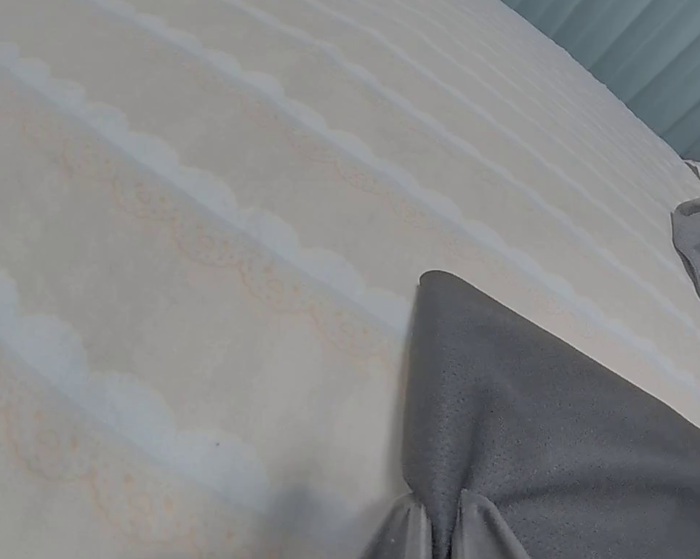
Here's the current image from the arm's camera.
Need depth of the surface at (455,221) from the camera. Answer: 18.8 cm from the camera.
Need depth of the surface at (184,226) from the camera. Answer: 13.1 cm from the camera.
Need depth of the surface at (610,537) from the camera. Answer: 9.9 cm from the camera.
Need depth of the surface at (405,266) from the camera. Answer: 15.8 cm from the camera.
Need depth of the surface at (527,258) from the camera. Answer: 19.6 cm from the camera.
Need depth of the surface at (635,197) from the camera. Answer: 37.5 cm from the camera.
